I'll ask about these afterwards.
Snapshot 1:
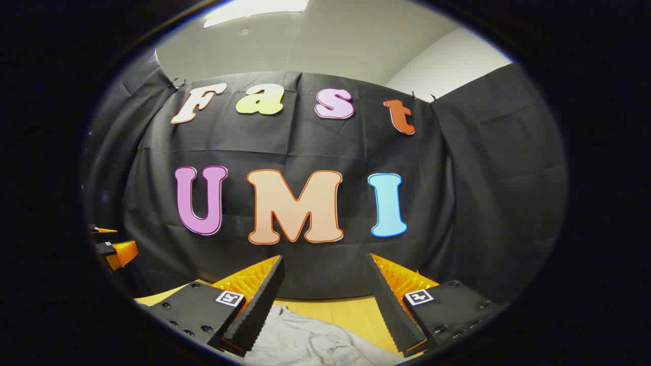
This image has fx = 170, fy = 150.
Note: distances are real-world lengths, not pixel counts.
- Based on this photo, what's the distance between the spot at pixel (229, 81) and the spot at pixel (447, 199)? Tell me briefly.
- Somewhere around 140.1 centimeters.
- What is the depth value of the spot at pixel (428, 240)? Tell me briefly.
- 65.5 centimeters.
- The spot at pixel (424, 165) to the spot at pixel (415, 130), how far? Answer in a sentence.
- I get 26.7 centimeters.
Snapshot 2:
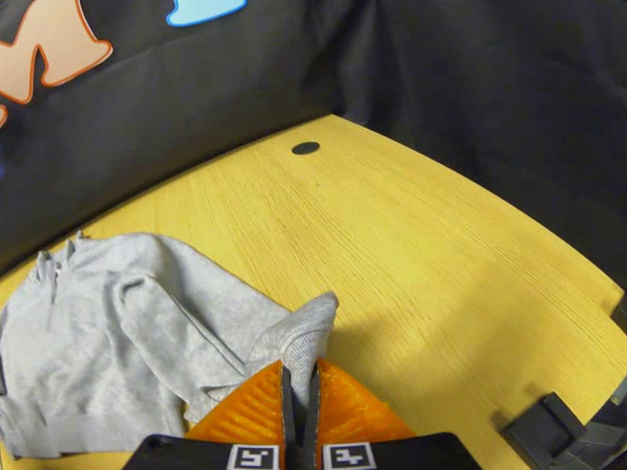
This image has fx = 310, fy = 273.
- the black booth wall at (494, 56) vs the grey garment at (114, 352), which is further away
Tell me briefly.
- The black booth wall, by depth.
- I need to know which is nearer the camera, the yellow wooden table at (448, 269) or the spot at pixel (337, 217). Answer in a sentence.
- The yellow wooden table at (448, 269) is closest.
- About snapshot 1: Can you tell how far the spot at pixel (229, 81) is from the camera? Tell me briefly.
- About 57.7 centimeters from the camera.
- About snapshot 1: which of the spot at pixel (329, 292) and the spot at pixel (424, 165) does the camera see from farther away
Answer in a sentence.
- I'd go with the spot at pixel (424, 165).
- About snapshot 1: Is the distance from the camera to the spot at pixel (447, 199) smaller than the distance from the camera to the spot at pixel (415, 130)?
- Yes.
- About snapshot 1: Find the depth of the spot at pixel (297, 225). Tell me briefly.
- Somewhere near 61.2 centimeters.
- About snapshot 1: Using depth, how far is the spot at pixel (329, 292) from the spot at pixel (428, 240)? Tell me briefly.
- roughly 54.4 centimeters
